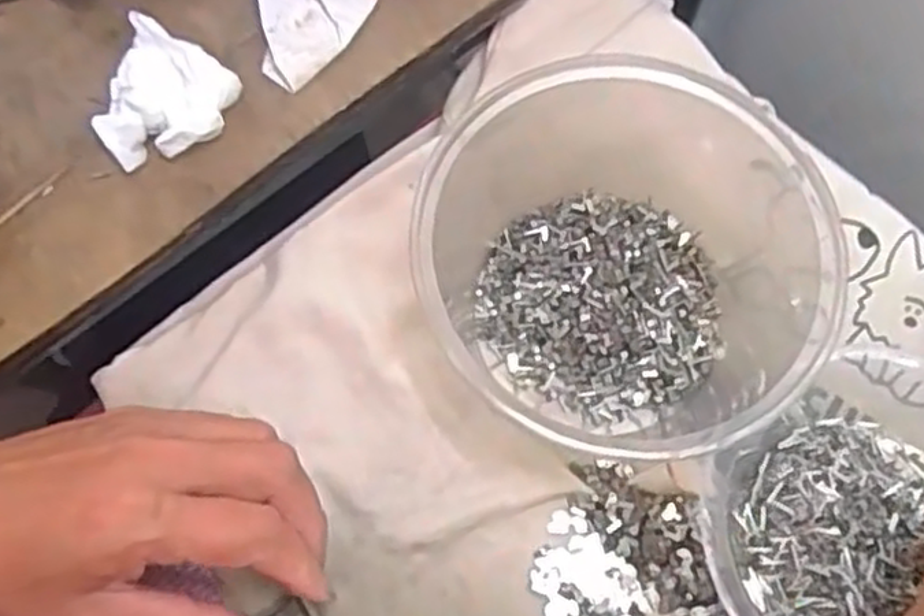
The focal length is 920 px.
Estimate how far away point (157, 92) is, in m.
0.35
